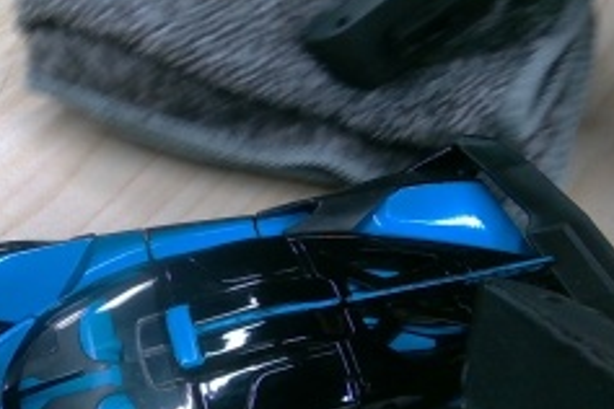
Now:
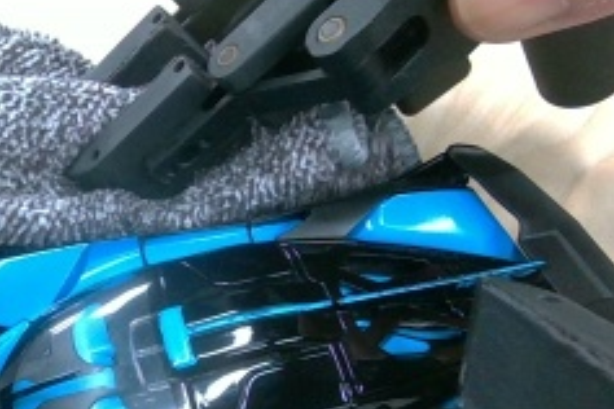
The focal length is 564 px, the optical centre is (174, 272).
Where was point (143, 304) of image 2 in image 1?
[150, 300]
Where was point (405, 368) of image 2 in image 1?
[411, 366]
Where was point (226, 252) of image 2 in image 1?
[233, 247]
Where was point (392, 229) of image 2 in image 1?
[399, 222]
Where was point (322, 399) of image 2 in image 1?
[329, 399]
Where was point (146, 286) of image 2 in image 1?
[152, 282]
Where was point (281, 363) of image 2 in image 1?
[286, 363]
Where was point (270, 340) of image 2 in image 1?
[277, 340]
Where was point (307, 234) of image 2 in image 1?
[313, 228]
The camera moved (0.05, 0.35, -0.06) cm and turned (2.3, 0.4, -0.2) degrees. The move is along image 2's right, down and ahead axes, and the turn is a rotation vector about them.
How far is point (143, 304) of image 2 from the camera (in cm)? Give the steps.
In image 1: (150, 300)
Lens distortion: small
Corrected for the turn = (150, 300) rotated by (-2.3, -0.4, 0.2) degrees = (146, 323)
Shift in y = 323 − 304 = 19 px
Pixels from centre = 323 − 272 = 51 px
Depth = (focal length × move down − pixels from centre × move ahead) / shift = (564 × 0.35 − 51 × (-0.06)) / 19 = (197.4 − (-3.06)) / 19 = 200.46 / 19 = 10.6 cm
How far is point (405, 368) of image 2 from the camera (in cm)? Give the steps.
In image 1: (411, 366)
Lens distortion: small
Corrected for the turn = (411, 366) rotated by (-2.3, -0.4, 0.2) degrees = (408, 390)
Shift in y = 390 − 368 = 22 px
Pixels from centre = 390 − 272 = 118 px
Depth = (focal length × move down − pixels from centre × move ahead) / shift = (564 × 0.35 − 118 × (-0.06)) / 22 = (197.4 − (-7.08)) / 22 = 204.48 / 22 = 9.3 cm
